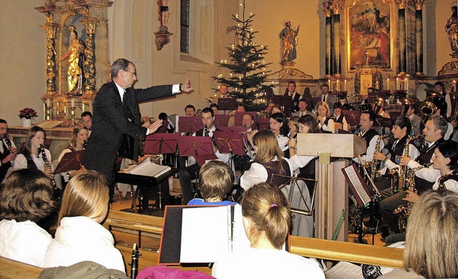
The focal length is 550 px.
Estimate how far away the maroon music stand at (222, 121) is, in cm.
1090.6
